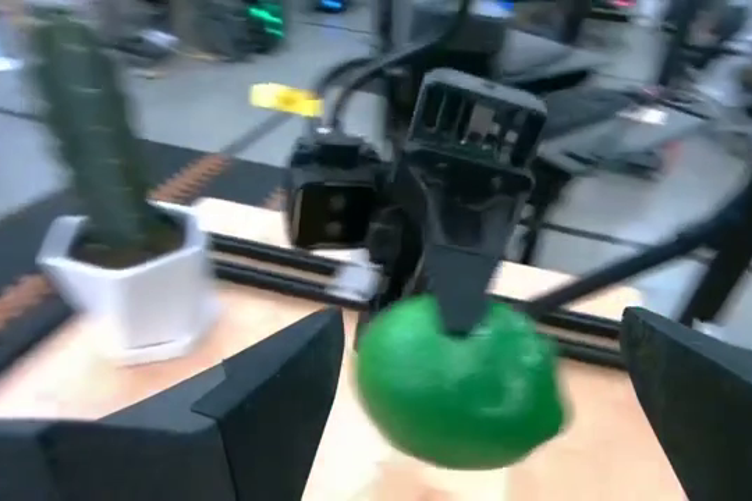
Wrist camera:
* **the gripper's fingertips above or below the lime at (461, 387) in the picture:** above
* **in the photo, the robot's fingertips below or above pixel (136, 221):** below
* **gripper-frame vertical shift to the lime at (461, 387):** down 3.6 centimeters
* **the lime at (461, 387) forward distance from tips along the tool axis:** 2.8 centimeters
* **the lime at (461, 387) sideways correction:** left 0.3 centimeters
